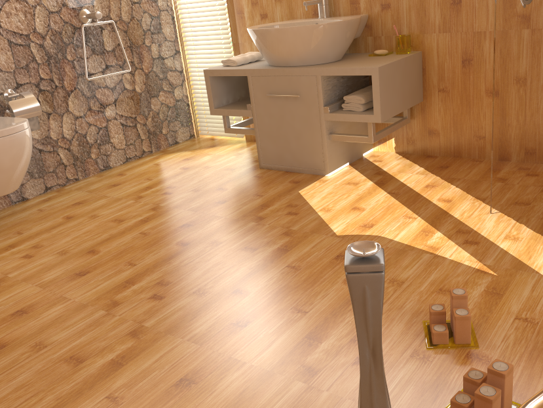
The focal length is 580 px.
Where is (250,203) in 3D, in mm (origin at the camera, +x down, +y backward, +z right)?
(-1, -2863, -103)

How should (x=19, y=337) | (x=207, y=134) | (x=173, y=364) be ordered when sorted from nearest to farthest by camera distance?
(x=173, y=364)
(x=19, y=337)
(x=207, y=134)

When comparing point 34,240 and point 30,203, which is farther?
point 30,203

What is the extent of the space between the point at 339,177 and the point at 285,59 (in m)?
0.68

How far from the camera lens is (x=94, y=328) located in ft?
6.29

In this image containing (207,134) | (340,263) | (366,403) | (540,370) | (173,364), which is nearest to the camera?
(366,403)

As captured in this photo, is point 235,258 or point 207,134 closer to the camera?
point 235,258

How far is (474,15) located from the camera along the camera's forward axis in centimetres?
286

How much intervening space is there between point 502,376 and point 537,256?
86 centimetres

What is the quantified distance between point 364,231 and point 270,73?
1159 mm

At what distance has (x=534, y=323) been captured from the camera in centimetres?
163

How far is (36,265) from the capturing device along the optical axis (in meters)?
2.46

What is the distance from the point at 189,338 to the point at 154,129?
96.7 inches

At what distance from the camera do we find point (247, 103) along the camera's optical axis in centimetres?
330

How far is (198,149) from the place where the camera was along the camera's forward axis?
4007mm

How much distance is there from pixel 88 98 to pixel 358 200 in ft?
6.04

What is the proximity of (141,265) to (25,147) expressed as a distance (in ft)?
3.06

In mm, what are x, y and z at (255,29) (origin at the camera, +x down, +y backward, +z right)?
(-909, -3070, -85)

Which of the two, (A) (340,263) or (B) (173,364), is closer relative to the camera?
(B) (173,364)

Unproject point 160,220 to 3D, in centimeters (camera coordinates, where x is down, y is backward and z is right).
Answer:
(8, -280, -53)

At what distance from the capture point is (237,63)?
336cm

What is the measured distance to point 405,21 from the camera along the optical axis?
10.1 feet

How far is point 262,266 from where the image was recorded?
219 cm
